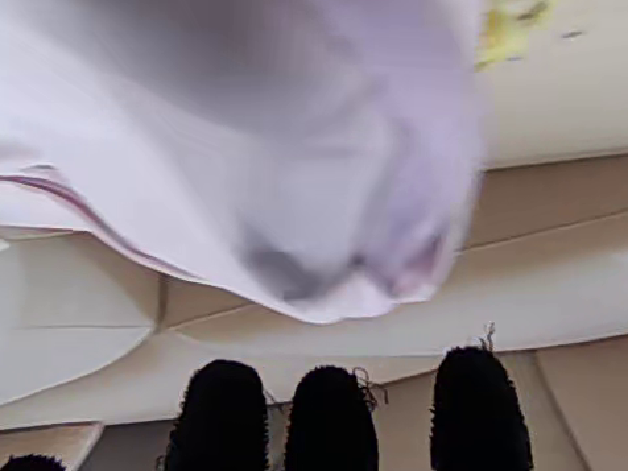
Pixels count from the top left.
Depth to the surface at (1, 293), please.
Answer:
0.489 m.
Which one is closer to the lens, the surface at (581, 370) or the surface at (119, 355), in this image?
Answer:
The surface at (581, 370).
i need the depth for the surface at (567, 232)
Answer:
0.413 m.
